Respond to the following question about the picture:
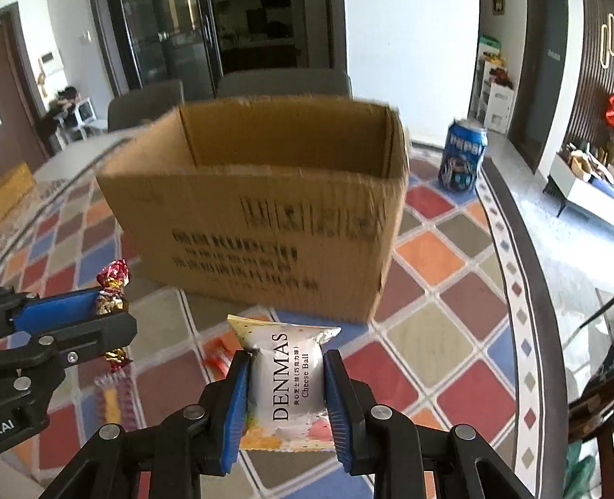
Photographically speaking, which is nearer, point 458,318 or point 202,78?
point 458,318

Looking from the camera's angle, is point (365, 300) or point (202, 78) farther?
point (202, 78)

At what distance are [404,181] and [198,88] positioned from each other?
1830 mm

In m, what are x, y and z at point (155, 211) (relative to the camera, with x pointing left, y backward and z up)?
(0.113, -0.195, 0.031)

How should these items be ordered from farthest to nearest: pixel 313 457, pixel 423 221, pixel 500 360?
pixel 423 221, pixel 500 360, pixel 313 457

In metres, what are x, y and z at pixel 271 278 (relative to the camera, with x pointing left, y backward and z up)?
(0.028, -0.224, -0.023)

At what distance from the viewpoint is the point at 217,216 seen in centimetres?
18.4

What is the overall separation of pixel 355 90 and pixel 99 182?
51.98 inches

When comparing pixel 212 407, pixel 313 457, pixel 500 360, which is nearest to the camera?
pixel 212 407

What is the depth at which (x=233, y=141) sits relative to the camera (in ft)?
0.975

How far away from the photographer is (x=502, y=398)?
18.7cm

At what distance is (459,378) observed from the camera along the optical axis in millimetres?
207

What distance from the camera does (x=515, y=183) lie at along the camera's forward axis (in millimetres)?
1854

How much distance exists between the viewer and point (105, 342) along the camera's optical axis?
0.305 feet

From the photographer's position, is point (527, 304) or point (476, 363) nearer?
point (476, 363)

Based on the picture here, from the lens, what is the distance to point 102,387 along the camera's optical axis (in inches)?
7.63

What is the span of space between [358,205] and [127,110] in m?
1.065

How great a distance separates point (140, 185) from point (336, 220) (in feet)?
0.452

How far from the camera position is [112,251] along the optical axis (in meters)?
0.335

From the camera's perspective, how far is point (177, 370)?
22.0 cm

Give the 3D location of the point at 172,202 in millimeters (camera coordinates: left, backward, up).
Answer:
(93, -183, 35)

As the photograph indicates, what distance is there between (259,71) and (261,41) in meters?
2.878

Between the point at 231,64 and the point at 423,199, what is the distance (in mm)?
3506
